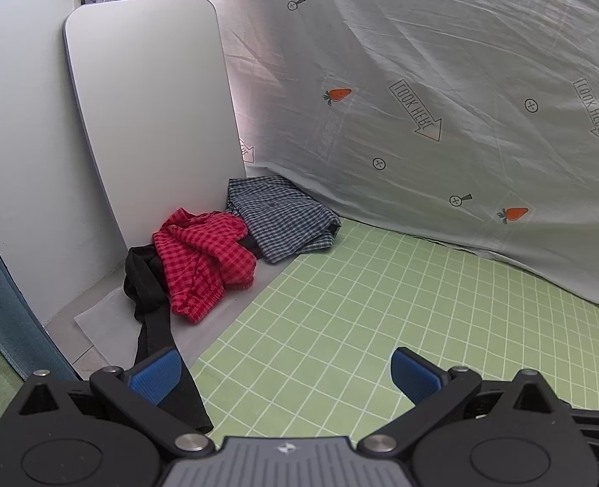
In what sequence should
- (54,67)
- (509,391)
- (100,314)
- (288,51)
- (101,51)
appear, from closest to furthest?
(509,391), (54,67), (101,51), (100,314), (288,51)

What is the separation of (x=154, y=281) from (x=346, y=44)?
0.62 meters

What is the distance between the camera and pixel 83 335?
491mm

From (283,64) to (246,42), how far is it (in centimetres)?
12.1

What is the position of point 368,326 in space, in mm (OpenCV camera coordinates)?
(118, 137, 523)

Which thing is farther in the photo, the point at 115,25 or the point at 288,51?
the point at 288,51

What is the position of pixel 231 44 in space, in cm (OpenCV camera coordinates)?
(-16.5, -52.0, 70.3)

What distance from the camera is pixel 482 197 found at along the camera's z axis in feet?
2.02

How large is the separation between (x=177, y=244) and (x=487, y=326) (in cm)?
60.7

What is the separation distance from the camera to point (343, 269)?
2.112 feet

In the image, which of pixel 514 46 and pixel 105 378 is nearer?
pixel 105 378

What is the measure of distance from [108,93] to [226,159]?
356mm

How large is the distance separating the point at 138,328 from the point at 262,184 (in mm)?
476

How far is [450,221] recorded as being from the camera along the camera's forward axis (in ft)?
2.23

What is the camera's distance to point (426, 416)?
64 mm

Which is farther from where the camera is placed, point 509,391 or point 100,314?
point 100,314

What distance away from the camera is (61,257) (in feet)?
1.72

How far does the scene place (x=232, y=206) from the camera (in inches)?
30.78

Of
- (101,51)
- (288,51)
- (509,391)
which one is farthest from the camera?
(288,51)

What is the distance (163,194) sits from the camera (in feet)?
2.11

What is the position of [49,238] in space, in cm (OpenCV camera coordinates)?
(-48.5, -2.2, 49.0)

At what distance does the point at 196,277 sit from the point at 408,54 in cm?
60.1

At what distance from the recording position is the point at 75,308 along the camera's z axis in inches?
21.50
